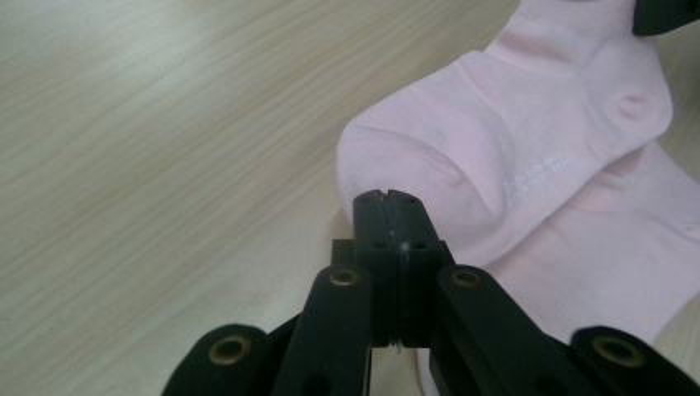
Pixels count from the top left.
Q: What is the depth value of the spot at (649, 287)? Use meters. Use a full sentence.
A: The distance between the camera and the spot at (649, 287) comes out to 0.173 meters.
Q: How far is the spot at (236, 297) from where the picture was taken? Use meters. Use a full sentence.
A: Judging by eye, the spot at (236, 297) is 0.151 meters from the camera.
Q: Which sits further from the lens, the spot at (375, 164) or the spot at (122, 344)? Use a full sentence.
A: Between the spot at (375, 164) and the spot at (122, 344), the one that lies farther from the camera is the spot at (122, 344).
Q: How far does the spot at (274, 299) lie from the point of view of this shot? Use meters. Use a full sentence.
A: The depth of the spot at (274, 299) is 0.152 meters.
